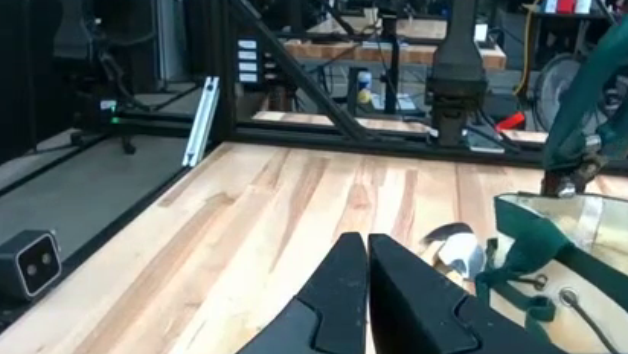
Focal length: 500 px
Q1. Give me the depth of the spot at pixel column 147, row 86. Answer in centimeters.
A1. 360.8 cm

Q2. Give me the depth of the spot at pixel column 11, row 31. Answer in centimeters.
A2. 271.8 cm

Q3. Give me the depth of the spot at pixel column 198, row 206. Answer in centimeters.
A3. 61.0 cm

Q4. Give me the depth of the spot at pixel column 503, row 344. Answer in centimeters.
A4. 6.1 cm

Q5. Give me the depth of the spot at pixel column 195, row 270. Answer in centimeters.
A5. 48.5 cm

Q6. Give me the depth of the spot at pixel column 264, row 127. Answer in centimeters.
A6. 85.1 cm

Q7. Estimate the true distance between the spot at pixel column 99, row 215 and the spot at pixel column 503, row 344. Answer in centimeters.
A7. 248.2 cm

